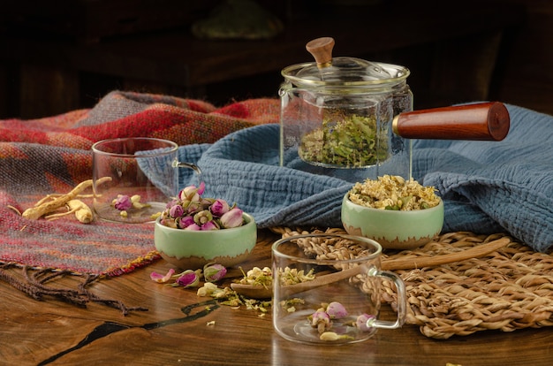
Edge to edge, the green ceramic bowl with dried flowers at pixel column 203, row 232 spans 0.085 meters.
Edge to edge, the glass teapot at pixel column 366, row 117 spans 0.109 meters.
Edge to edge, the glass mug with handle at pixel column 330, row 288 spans 0.082 meters.
